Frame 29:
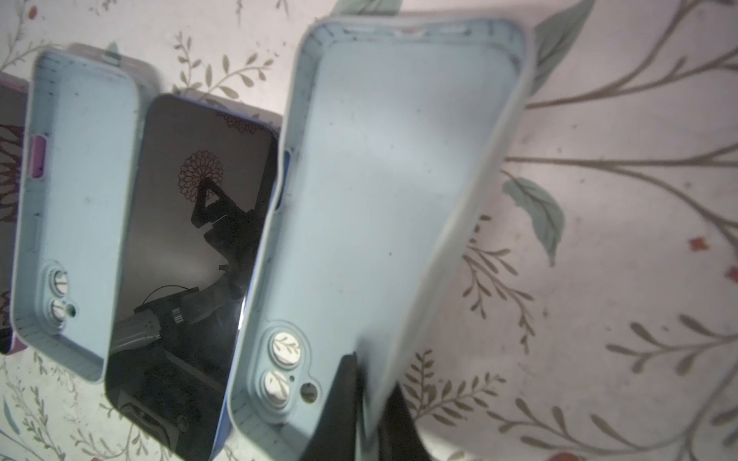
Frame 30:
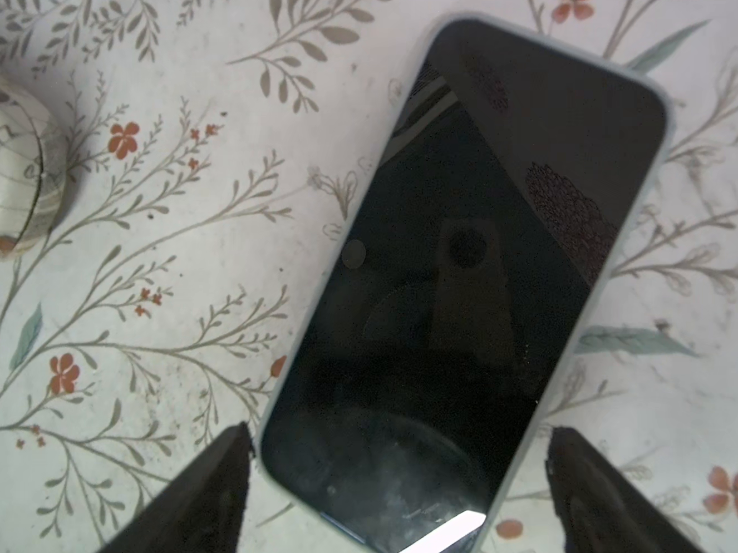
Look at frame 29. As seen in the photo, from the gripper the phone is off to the left.
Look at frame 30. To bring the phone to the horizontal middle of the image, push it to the left.
